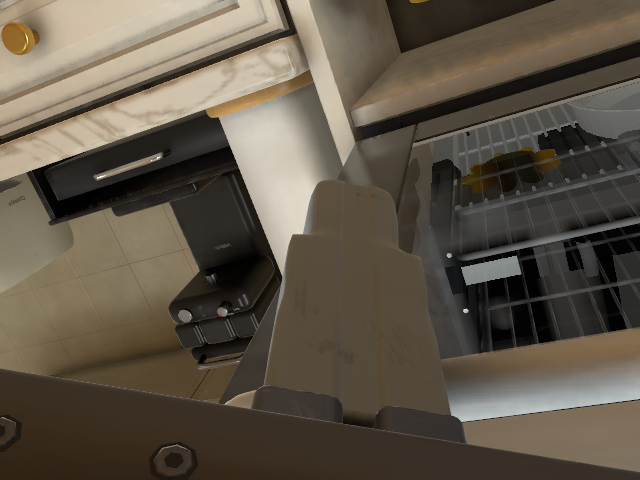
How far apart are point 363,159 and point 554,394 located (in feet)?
1.24

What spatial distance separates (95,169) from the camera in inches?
30.36

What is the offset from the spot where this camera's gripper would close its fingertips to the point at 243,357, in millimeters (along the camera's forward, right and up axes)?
(101, -40, -54)

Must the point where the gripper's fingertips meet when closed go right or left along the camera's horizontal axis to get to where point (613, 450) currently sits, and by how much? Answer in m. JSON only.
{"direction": "right", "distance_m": 0.066}

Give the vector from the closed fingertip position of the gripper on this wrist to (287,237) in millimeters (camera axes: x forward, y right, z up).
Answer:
(481, -42, 0)

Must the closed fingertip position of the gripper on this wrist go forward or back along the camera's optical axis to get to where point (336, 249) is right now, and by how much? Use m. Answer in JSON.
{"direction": "back", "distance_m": 0.037}

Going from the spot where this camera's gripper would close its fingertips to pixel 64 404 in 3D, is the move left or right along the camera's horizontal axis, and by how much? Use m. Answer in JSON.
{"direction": "left", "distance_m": 0.034}

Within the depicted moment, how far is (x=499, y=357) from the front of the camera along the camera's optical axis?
124mm

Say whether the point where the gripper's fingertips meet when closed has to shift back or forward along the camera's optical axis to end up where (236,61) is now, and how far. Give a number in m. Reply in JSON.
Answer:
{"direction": "forward", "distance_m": 0.367}

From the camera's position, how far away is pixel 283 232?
63.4cm

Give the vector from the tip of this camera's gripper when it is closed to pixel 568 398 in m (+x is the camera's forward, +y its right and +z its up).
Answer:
(-0.036, 0.043, -0.034)

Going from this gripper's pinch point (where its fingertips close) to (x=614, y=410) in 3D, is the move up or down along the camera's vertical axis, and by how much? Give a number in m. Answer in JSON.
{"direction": "down", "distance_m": 0.048}

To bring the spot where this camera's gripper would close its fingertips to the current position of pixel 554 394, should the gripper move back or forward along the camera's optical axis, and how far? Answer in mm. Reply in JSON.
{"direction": "back", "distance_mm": 36}

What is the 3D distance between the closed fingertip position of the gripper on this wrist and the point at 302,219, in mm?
469

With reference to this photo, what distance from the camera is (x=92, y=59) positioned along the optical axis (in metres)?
0.58

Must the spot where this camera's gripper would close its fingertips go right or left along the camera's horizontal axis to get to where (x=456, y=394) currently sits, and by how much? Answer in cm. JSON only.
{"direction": "right", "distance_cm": 2.2}

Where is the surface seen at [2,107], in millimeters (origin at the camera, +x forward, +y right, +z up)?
(620, -337, 140)

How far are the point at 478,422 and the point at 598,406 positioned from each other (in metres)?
0.03

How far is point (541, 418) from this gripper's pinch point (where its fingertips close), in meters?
0.08
